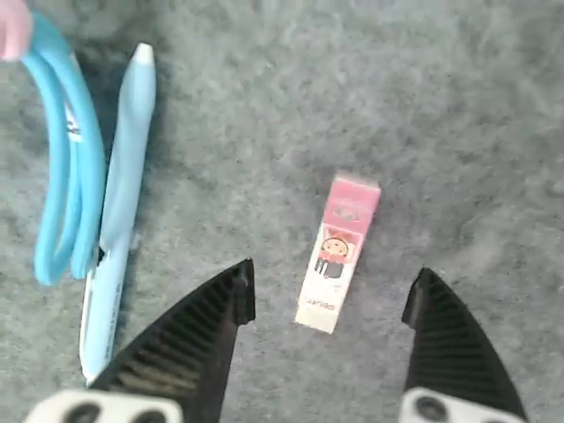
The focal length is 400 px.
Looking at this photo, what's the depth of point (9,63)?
approx. 136 millimetres
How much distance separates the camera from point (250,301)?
approx. 121 millimetres
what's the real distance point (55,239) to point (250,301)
approx. 73 millimetres
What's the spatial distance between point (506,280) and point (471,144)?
approx. 60 millimetres
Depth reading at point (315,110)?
approx. 143 millimetres
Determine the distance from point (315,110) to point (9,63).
approx. 107 millimetres
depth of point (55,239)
approx. 137 millimetres
